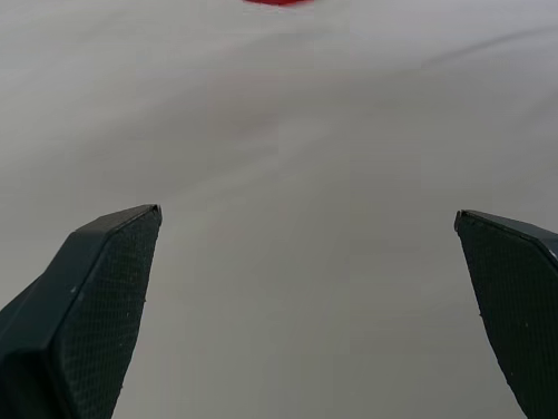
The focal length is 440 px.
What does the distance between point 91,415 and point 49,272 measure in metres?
0.022

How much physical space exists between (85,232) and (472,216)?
0.263ft

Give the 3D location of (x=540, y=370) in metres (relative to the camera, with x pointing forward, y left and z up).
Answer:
(0.072, -0.043, -0.026)

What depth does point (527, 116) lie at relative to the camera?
25.0cm

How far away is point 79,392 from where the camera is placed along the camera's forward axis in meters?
0.063

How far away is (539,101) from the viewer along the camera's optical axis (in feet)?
0.844

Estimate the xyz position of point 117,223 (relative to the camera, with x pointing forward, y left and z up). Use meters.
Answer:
(0.081, 0.030, -0.003)

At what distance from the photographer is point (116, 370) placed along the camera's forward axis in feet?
0.247

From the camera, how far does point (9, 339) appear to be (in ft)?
0.188

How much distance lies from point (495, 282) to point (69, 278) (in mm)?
76

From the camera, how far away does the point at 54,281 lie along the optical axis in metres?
0.065

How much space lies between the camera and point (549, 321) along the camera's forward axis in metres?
0.069

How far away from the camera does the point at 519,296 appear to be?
0.077 m

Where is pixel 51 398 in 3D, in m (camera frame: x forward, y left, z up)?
(0.060, 0.031, -0.026)

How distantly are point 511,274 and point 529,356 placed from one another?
0.014 metres

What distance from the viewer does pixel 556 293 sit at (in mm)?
68
